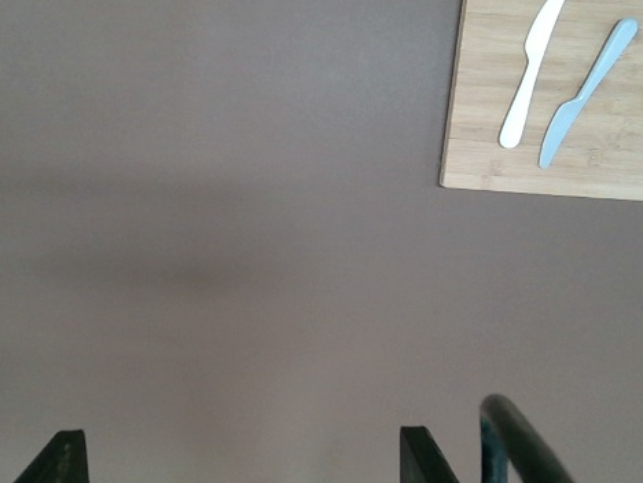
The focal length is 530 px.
- If you stretched a string from the spot at (642,457) straight to the spot at (118,412), how long would it be (cm)? Reply in plain English.
- The actual distance between the spot at (642,457) and the spot at (118,412) is close to 69.0 centimeters.
- What is the direct line distance between the spot at (208,230) and the spot at (359,160) (cm)? Reply in plain English.
- A string stretched from the spot at (208,230) to the spot at (359,160) would measure 19.4 centimeters.
- What's the range from the camera to the spot at (208,230) (cm)? Reply in plain English.
- From the lens, the spot at (208,230) is about 62.2 centimeters away.
- distance from camera to the spot at (118,412) (cm)? Reply in plain English.
- The spot at (118,412) lies at roughly 67.0 centimeters from the camera.
- Report the depth value at the spot at (256,0). Report lengths in cm. Reply in plain English.
- The depth of the spot at (256,0) is 56.7 centimeters.
